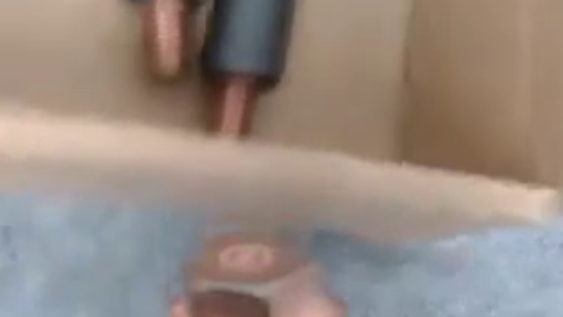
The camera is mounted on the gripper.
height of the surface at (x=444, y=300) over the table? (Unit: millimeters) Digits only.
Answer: 0
